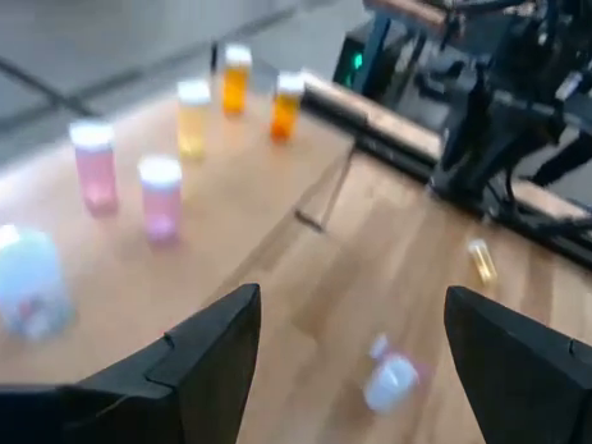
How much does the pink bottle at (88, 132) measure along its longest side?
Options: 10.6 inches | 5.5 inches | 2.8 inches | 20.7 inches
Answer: 2.8 inches
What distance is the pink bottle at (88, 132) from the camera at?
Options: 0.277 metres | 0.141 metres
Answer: 0.277 metres
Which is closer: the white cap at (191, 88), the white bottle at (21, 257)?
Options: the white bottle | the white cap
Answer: the white bottle
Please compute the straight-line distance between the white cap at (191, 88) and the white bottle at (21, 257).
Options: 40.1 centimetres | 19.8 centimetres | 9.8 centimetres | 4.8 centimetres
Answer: 19.8 centimetres
